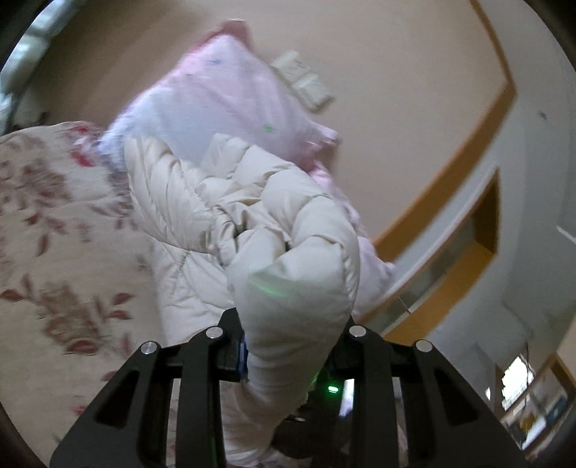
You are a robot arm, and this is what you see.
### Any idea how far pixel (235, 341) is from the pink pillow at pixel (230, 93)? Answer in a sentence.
The distance of pixel (235, 341) from the pink pillow at pixel (230, 93) is about 444 mm.

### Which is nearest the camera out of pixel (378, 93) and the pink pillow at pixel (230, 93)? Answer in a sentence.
Of pixel (378, 93) and the pink pillow at pixel (230, 93), nearest the camera position is the pink pillow at pixel (230, 93).

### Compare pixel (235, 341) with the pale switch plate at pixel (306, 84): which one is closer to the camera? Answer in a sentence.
Comparing pixel (235, 341) and the pale switch plate at pixel (306, 84), the smaller distance from the camera belongs to pixel (235, 341).

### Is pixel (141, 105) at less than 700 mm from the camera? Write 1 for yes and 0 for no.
1

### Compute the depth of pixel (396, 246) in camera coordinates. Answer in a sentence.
Looking through the camera, pixel (396, 246) is about 806 mm away.

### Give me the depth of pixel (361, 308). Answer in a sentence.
The camera depth at pixel (361, 308) is 668 mm.

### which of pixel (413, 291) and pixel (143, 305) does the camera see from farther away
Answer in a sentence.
Looking at pixel (413, 291) and pixel (143, 305), the one further back is pixel (413, 291).

